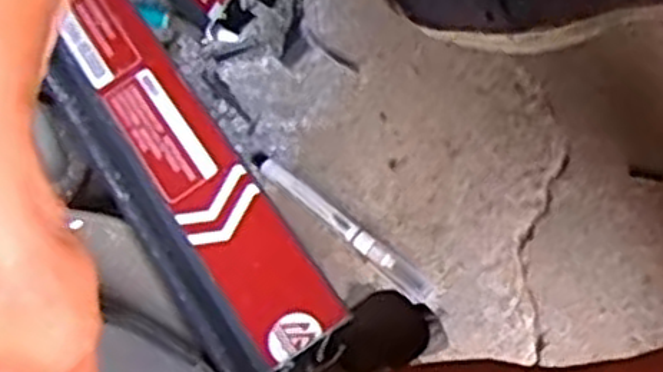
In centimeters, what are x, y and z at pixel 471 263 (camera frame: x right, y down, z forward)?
(7.9, 4.4, 53.2)

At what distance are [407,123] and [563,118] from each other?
0.315 feet

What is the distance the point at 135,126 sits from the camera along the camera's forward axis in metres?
0.439

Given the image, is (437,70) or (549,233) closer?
(549,233)

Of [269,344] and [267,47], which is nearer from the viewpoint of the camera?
[269,344]

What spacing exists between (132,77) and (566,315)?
26.1 centimetres

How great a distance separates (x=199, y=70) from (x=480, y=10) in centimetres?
18.0

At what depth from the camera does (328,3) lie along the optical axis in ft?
2.084

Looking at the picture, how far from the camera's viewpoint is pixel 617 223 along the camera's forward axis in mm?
544

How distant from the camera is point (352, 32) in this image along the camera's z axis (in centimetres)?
62.4

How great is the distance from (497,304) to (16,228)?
31.7 cm

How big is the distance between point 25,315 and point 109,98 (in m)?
0.195

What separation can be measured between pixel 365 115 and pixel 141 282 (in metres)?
0.214

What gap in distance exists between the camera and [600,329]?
0.512 m

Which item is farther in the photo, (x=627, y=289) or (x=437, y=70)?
(x=437, y=70)

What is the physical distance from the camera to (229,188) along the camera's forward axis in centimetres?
41.5

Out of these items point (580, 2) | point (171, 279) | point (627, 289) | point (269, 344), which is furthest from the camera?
point (580, 2)

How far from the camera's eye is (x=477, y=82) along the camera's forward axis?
0.602 metres

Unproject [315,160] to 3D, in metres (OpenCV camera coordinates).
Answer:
(-0.009, -0.015, 0.569)

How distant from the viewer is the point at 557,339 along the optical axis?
50.8cm

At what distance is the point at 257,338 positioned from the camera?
382 millimetres

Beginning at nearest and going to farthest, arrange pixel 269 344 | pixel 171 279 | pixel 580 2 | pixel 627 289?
pixel 269 344 < pixel 171 279 < pixel 627 289 < pixel 580 2

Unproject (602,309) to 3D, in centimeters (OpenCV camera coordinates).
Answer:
(14.8, 6.8, 51.7)
